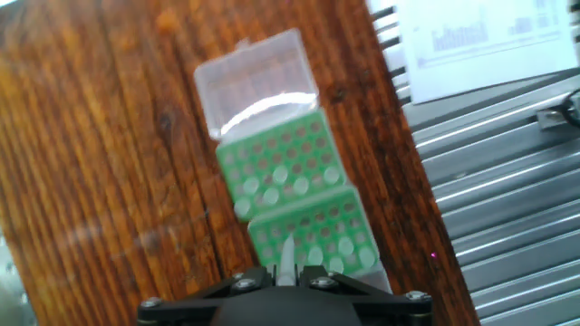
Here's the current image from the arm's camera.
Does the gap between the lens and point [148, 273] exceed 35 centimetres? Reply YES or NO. YES
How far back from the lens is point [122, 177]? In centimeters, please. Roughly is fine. The camera is 59 centimetres from point [122, 177].
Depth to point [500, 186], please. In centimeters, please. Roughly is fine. The camera is 55 centimetres from point [500, 186].
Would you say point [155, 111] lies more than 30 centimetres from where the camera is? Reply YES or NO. YES
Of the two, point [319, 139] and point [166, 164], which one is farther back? I think point [166, 164].
